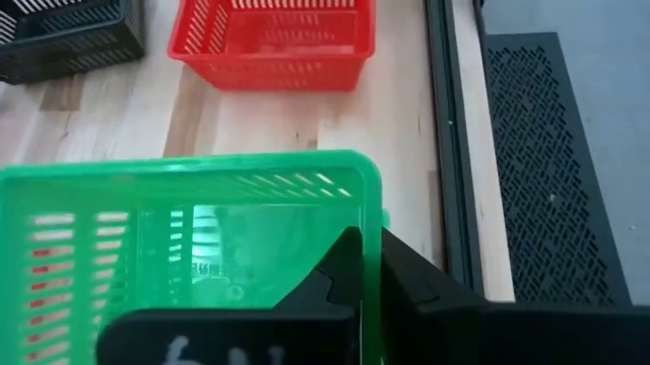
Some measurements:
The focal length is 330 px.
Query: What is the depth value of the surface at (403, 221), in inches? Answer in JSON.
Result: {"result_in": 10.2}
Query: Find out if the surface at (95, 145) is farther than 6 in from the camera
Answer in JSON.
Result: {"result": true}
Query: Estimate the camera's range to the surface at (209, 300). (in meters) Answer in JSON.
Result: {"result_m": 0.174}
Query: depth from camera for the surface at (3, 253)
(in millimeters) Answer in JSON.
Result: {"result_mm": 129}
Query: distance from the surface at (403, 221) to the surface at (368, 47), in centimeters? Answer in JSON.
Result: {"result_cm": 13.5}
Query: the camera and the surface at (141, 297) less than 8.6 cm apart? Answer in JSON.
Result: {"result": false}
